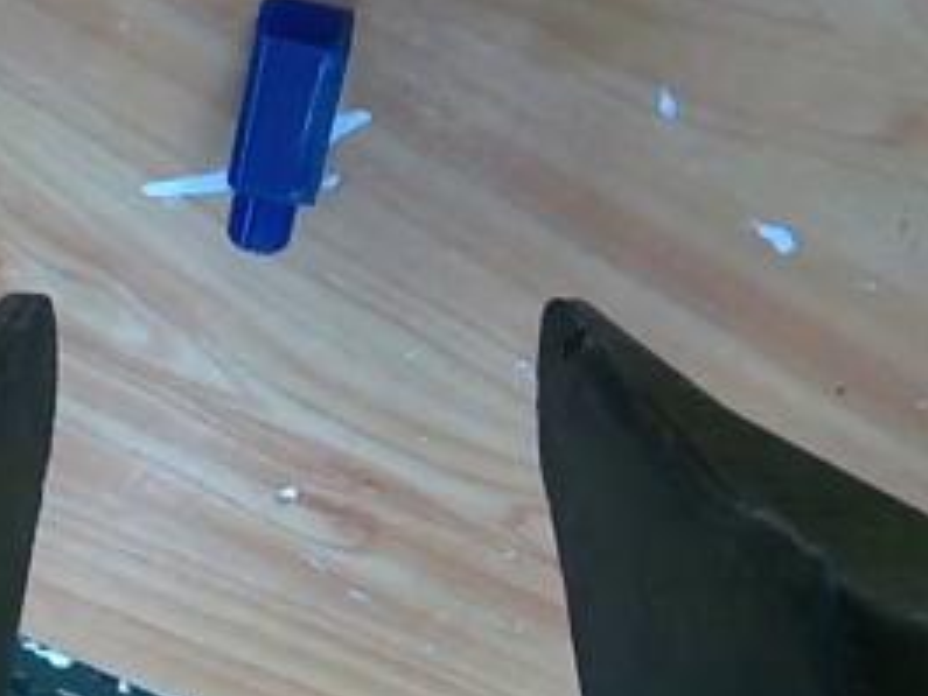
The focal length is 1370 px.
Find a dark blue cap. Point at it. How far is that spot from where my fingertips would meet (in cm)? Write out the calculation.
Where the fingertips would meet: pixel (246, 327), depth ≈ 14.9 cm
Dark blue cap: pixel (302, 36), depth ≈ 16.6 cm
Forward = object depth − fingertip depth = 16.6 − 14.9 = 1.7 cm
Right of the fingertips ≈ 0.6 cm
Down from the fingertips ≈ -3.3 cm
Distance = √(forward² + right² + down²) = √(1.7² + 0.6² + (-3.3)²) = 3.8 cm
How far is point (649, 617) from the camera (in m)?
0.100
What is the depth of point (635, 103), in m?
0.177
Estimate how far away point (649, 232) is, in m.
0.187
